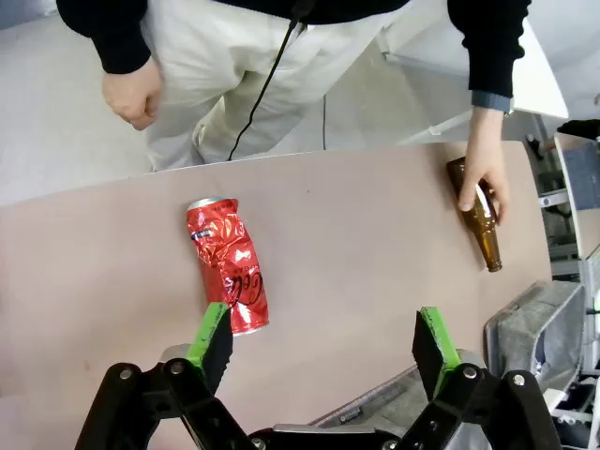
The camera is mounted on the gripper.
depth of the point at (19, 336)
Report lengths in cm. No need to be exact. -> About 24 cm.
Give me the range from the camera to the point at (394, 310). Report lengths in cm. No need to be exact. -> The depth is 52 cm.
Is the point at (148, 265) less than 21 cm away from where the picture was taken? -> no
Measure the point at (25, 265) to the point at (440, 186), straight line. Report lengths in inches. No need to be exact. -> Somewhere around 27 in.
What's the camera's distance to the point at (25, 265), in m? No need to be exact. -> Depth: 0.25 m.
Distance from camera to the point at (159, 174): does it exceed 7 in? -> yes
